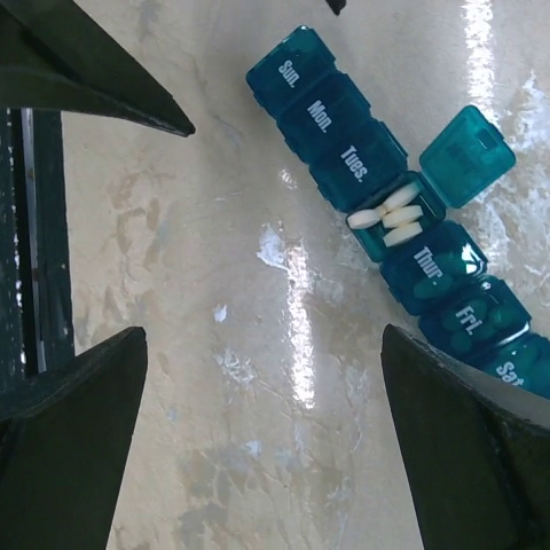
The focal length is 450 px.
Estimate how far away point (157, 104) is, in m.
0.183
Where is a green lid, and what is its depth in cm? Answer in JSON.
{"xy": [470, 155], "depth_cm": 17.1}
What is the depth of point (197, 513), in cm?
26.5
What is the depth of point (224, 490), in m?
0.258
